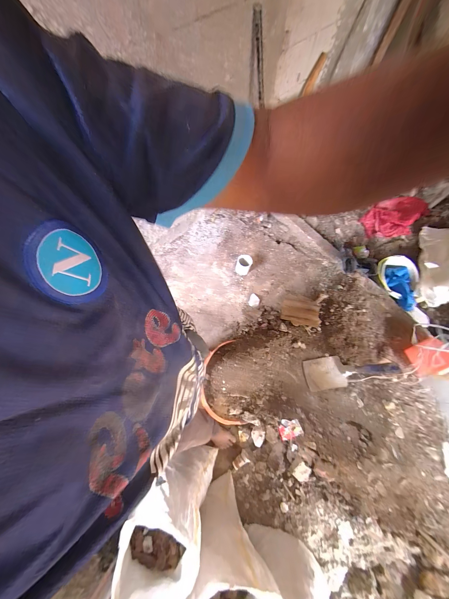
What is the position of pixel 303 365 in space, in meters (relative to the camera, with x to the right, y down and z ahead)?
(0.468, 0.393, 1.261)

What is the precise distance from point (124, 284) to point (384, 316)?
144.9 centimetres

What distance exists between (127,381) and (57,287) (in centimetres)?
13.1

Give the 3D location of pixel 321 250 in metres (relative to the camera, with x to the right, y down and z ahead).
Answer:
(0.627, -0.317, 1.367)

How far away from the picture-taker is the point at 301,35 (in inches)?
31.34

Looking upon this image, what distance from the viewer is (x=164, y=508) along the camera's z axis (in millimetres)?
656

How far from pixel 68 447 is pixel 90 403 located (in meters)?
0.032

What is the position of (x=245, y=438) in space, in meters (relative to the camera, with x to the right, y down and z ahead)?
(0.116, 0.757, 1.155)

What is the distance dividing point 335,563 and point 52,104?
158.8 cm

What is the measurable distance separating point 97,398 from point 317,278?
1410mm

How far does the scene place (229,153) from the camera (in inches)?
6.41

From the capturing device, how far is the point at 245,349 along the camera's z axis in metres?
1.206

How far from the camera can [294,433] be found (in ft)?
3.556

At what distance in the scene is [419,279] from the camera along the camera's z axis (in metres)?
1.260

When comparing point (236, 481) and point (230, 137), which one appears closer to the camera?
point (230, 137)

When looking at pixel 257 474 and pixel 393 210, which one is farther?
pixel 393 210

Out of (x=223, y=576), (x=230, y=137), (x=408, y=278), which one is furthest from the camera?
(x=408, y=278)

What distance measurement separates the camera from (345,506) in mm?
966

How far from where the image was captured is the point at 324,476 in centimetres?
96.6

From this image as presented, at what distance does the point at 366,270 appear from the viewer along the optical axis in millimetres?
1263

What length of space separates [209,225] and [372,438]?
154.1 centimetres

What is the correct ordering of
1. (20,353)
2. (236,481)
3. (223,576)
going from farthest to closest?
1. (236,481)
2. (223,576)
3. (20,353)

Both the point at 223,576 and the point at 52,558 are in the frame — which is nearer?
the point at 52,558
